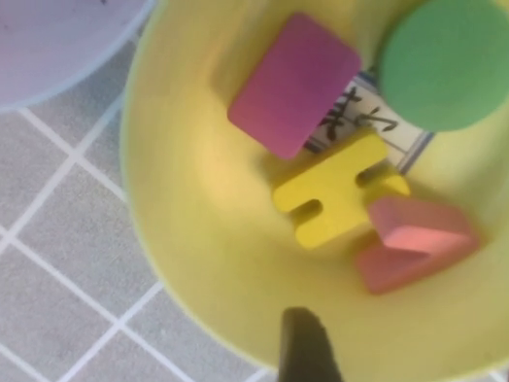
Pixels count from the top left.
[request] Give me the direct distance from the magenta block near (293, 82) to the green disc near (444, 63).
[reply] roughly 1.5 inches
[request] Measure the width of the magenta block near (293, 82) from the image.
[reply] roughly 0.9 inches
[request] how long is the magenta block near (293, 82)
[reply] roughly 1.3 inches
